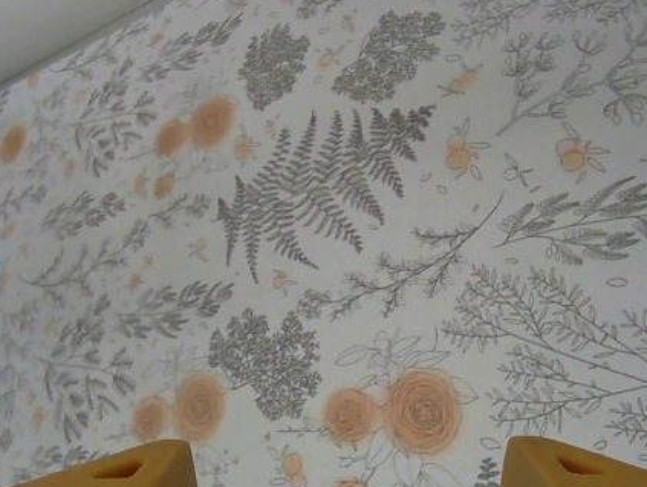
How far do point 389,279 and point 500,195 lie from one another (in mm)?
71

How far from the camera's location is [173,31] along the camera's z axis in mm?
485

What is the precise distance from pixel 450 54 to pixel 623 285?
158mm

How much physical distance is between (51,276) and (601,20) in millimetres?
429

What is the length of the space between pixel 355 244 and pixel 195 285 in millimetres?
121

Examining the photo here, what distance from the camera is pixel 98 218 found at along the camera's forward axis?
0.474 m

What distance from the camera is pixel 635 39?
0.909ft

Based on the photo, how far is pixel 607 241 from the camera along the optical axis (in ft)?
0.855

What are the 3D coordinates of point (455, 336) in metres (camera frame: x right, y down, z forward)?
(0.064, 0.045, 0.288)

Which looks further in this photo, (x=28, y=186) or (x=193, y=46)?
(x=28, y=186)

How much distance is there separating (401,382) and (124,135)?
0.312m

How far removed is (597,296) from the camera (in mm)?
257

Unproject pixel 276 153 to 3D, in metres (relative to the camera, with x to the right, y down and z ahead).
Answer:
(-0.030, -0.057, 0.387)

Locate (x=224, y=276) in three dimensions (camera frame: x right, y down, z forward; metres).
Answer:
(-0.062, 0.021, 0.383)

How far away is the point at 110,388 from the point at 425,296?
238 mm

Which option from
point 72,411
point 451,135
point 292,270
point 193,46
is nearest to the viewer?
point 451,135

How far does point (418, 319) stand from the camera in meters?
0.301

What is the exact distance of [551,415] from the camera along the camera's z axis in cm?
25.4

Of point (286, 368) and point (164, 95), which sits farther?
point (164, 95)

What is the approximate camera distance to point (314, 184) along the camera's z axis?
14.25 inches

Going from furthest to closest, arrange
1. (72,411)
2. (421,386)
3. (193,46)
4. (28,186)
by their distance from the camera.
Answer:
(28,186) > (193,46) > (72,411) > (421,386)

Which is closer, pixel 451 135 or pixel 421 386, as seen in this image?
pixel 421 386

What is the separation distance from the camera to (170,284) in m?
0.408
